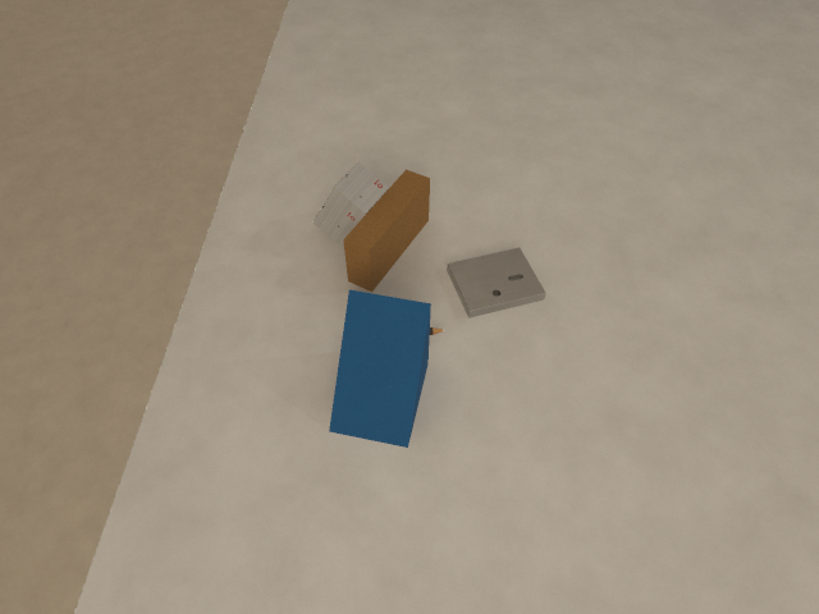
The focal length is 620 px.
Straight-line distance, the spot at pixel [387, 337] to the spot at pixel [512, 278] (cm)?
20.3 centimetres
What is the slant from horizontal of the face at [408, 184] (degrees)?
0 deg
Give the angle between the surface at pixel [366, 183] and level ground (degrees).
28 deg
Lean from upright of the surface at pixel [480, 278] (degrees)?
90 deg
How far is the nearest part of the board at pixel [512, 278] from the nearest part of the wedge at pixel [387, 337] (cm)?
7.6 centimetres
